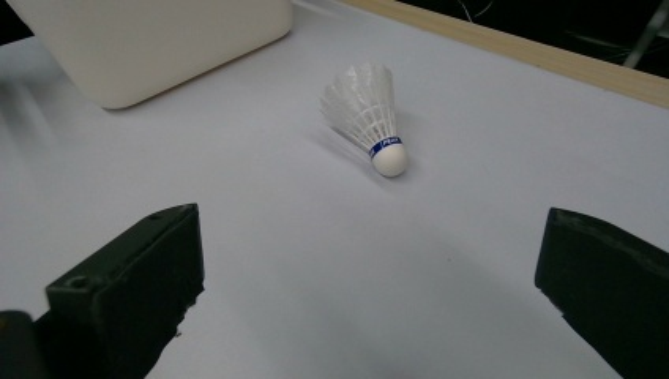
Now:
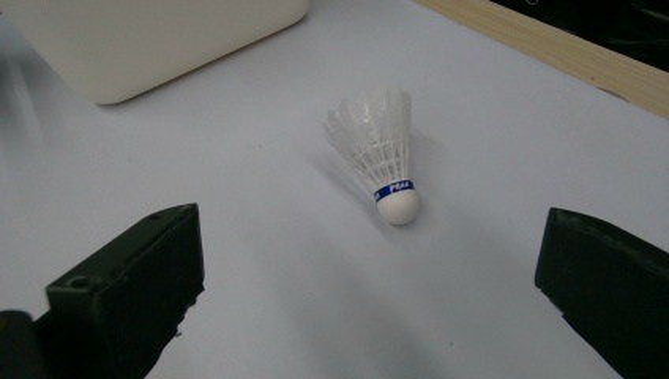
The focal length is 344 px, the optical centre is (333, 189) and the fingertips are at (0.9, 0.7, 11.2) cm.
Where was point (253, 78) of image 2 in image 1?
[250, 80]
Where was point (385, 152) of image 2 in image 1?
[376, 114]
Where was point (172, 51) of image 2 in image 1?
[177, 58]
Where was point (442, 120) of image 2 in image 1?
[420, 100]
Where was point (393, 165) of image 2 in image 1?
[383, 124]
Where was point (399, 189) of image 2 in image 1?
[390, 143]
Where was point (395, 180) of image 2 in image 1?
[386, 137]
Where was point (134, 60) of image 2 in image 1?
[143, 66]
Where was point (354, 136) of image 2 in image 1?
[348, 104]
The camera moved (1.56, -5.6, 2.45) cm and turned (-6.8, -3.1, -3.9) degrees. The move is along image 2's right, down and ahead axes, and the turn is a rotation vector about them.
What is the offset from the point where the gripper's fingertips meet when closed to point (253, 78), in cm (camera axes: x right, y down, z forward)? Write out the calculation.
Match in image 1: (250, 80)
Lens distortion: small
With the camera's turn undone = (250, 80) rotated by (6.8, 3.1, 3.9) degrees = (275, 30)
Disparity in y = 30 - 78 = -48 px
Pixels from centre = 30 - 189 = -159 px
Depth = (focal length * move down - pixels from centre * move ahead) / disparity = (344 * (-5.6) - (-159) * 2.45) / (-48) = (-1926.4 - (-389.55)) / (-48) = -1536.85 / (-48) = 32.0 cm
Right of the camera = (x - centre x) * depth / focal length = (253 - 333) * 32.0 / 344 = -7.4 cm
Down from the camera = (y - centre y) * depth / focal length = (78 - 189) * 32.0 / 344 = -10.3 cm
From the fingertips = (right, down, depth) - fingertips = (-7.4, -10.3, 32.0) - (0.9, 0.7, 11.2) = (-8.3, -11.0, 20.8) cm
Would closing now pinch that exact spot? no
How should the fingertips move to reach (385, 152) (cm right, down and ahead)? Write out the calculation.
Match in image 1: (376, 114)
Lens distortion: small
With the camera's turn undone = (376, 114) rotated by (6.8, 3.1, 3.9) degrees = (404, 73)
Disparity in y = 73 - 152 = -79 px
Pixels from centre = 73 - 189 = -116 px
Depth = (focal length * move down - pixels from centre * move ahead) / disparity = (344 * (-5.6) - (-116) * 2.45) / (-79) = (-1926.4 - (-284.2)) / (-79) = -1642.2 / (-79) = 20.8 cm
Right of the camera = (x - centre x) * depth / focal length = (385 - 333) * 20.8 / 344 = 3.1 cm
Down from the camera = (y - centre y) * depth / focal length = (152 - 189) * 20.8 / 344 = -2.2 cm
From the fingertips = (right, down, depth) - fingertips = (3.1, -2.2, 20.8) - (0.9, 0.7, 11.2) = (2.2, -2.9, 9.6) cm
Would closing now pinch that exact spot? no
